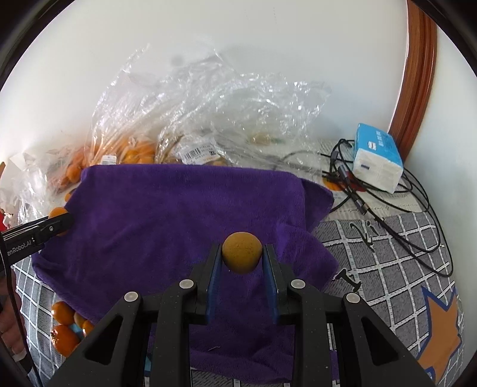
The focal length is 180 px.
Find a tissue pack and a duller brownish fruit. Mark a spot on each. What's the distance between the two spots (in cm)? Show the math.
Tissue pack: pixel (376, 161), depth ≈ 22.3 cm
Duller brownish fruit: pixel (241, 251), depth ≈ 10.7 cm
Offset in the image plane ≈ 22.9 cm
Depth offset = 22.3 - 10.7 = 11.6 cm
Straight-line distance = sqrt(offset in the image plane^2 + depth offset^2) = sqrt(22.9^2 + 11.6^2) = 25.7 cm
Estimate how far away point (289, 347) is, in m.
0.115
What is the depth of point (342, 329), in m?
0.052
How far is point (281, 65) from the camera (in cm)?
25.4
